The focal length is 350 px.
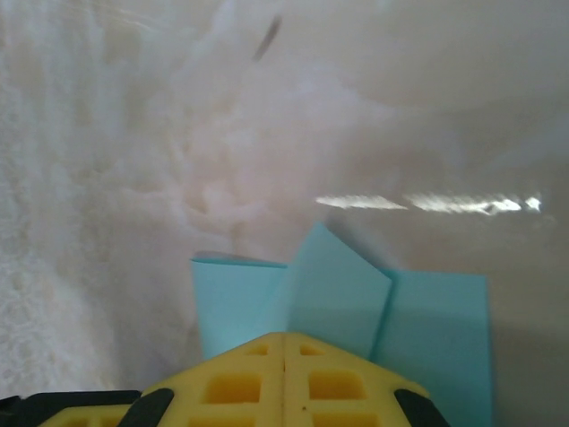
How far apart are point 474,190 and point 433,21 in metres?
0.033

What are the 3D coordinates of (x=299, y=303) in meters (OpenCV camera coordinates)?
(0.004, 0.024, 0.093)

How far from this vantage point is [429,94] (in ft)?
0.224

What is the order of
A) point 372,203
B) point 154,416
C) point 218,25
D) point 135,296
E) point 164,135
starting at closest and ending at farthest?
point 154,416
point 372,203
point 218,25
point 164,135
point 135,296

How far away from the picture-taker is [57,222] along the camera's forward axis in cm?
21.2

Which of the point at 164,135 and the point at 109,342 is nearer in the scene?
the point at 164,135

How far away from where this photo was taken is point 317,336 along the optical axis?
9.0 cm

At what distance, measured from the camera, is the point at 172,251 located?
13.3cm

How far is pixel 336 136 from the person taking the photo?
0.270 feet

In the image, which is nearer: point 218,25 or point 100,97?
point 218,25

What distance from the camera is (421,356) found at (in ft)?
0.244

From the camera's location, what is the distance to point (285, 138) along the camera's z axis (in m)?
0.092

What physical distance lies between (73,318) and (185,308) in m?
0.126

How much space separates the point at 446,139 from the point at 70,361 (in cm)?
25.9

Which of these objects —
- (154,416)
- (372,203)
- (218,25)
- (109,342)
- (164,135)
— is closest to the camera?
(154,416)

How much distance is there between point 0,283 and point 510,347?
0.419 m

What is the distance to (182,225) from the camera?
0.415 ft

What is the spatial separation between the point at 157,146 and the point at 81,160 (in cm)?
7.2

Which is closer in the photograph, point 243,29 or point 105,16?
point 243,29

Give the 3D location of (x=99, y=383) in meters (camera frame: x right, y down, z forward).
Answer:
(-0.105, 0.097, 0.197)

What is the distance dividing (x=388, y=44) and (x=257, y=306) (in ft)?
0.248

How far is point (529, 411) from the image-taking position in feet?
0.206

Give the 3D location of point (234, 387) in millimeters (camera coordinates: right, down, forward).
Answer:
(-10, 36, 71)
